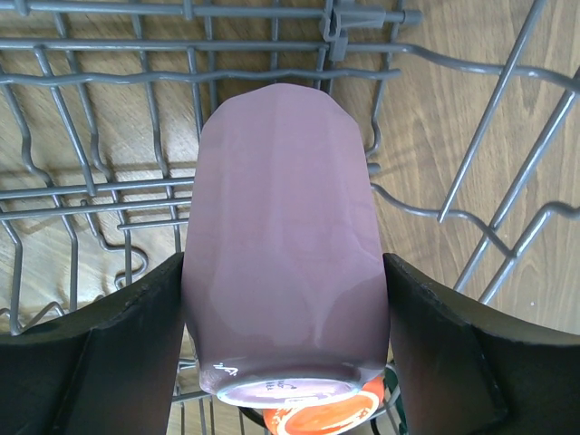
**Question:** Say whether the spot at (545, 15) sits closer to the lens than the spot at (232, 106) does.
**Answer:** No.

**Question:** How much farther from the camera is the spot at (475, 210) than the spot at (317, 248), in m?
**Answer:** By about 0.165 metres.

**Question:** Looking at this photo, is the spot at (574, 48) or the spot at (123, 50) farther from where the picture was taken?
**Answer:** The spot at (574, 48) lies farther out.

